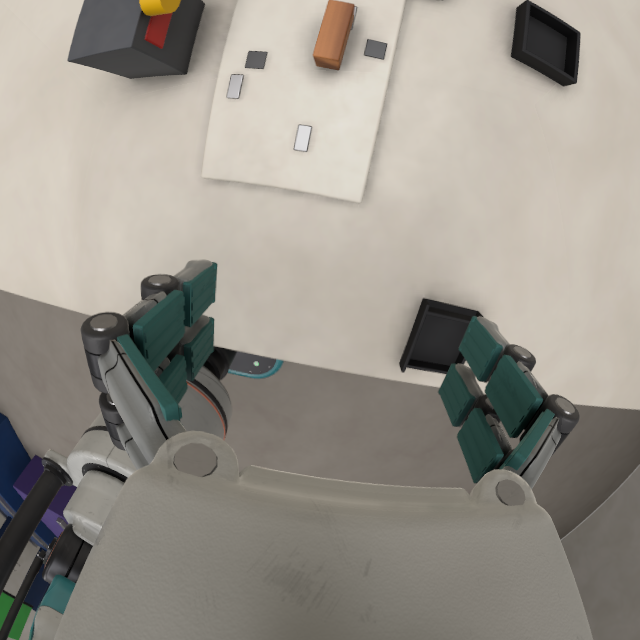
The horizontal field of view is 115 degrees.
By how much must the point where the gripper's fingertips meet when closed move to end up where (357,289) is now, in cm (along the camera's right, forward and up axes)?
(4.4, 30.3, 5.0)

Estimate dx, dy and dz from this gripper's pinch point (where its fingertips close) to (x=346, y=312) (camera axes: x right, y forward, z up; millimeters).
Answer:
(30, 320, 18)

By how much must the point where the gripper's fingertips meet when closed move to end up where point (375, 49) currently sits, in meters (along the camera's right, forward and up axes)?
(0.059, 0.139, 0.340)

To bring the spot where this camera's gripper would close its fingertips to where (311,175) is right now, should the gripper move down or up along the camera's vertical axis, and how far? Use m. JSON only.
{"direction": "up", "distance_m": 0.188}

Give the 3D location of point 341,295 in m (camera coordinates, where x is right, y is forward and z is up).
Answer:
(0.031, 0.457, 0.035)

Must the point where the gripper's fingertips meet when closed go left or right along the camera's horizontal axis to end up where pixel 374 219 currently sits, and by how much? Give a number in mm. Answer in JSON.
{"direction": "right", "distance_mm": 63}

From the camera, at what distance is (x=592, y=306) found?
0.44 metres

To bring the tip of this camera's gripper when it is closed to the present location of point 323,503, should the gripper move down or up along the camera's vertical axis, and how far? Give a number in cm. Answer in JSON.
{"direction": "down", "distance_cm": 2.3}

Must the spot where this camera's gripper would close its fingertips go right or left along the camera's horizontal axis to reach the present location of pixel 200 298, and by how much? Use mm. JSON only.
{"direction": "left", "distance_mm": 57}

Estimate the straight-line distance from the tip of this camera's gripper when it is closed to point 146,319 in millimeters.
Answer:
88

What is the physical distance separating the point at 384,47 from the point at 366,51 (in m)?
0.02

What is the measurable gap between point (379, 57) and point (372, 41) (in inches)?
0.98

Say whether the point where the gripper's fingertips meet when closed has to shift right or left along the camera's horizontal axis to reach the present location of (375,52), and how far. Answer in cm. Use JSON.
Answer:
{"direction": "right", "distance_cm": 5.9}

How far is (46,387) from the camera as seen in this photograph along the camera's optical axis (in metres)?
1.72

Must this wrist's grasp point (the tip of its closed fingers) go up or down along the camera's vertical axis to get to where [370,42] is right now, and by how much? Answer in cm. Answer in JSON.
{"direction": "up", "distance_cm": 34.9}

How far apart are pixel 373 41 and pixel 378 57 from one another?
0.02 meters

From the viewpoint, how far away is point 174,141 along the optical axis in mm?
362

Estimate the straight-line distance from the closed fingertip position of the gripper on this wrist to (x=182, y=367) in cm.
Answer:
7.2

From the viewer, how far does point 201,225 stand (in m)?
0.42

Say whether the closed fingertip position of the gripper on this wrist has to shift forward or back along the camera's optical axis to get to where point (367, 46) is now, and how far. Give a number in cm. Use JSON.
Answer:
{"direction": "forward", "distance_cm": 13.8}
